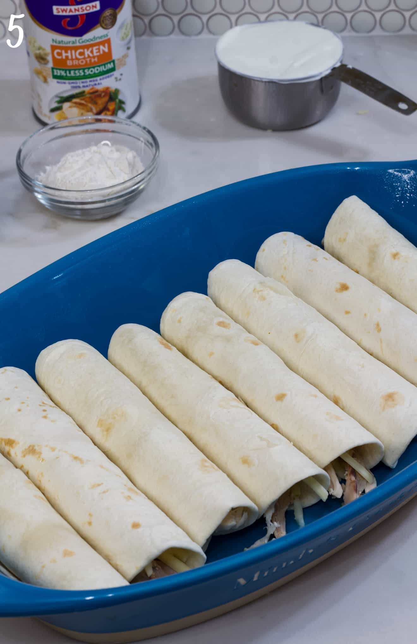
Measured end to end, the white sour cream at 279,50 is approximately 3.9 inches.
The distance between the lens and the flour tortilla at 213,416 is 25.1 inches.
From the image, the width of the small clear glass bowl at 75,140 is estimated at 4.2 inches.
